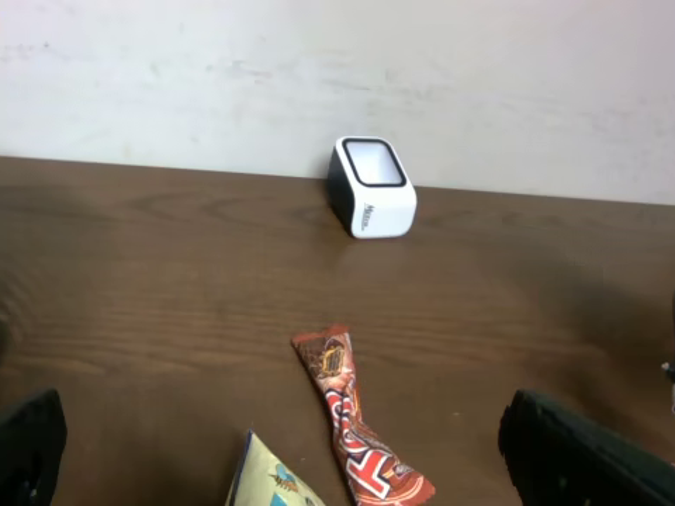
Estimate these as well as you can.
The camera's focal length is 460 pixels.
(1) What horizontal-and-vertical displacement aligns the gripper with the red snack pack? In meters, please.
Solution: 0.072 to the right, 0.199 down
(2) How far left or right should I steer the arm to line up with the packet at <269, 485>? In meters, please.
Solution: 0.005 to the left
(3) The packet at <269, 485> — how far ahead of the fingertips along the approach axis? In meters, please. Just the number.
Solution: 0.098
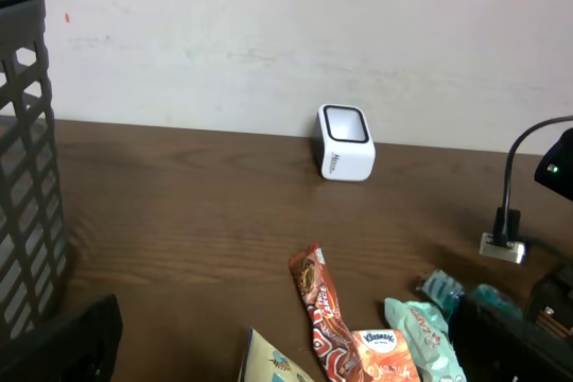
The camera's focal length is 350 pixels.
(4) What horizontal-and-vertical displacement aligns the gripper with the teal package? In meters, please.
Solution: 0.129 to the right, 0.188 down
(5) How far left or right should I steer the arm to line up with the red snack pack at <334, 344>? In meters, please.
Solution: 0.046 to the right
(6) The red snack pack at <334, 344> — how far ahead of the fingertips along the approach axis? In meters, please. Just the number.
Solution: 0.148
